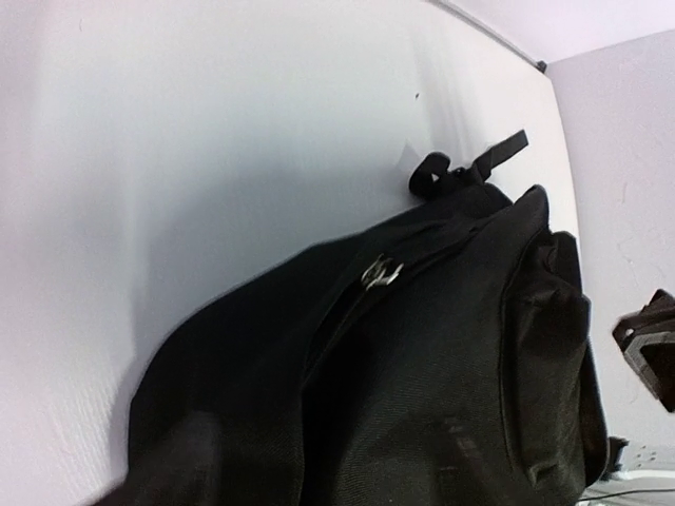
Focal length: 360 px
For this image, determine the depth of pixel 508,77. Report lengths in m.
0.465 metres from the camera.
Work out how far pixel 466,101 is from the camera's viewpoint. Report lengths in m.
It's roughly 0.376 metres from the lens.
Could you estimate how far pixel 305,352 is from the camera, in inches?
It's about 4.5 inches away.
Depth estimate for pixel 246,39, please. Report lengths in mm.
Roughly 218 millimetres.
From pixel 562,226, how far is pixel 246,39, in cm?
Estimated: 59.9 centimetres.
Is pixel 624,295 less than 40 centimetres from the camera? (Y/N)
N.
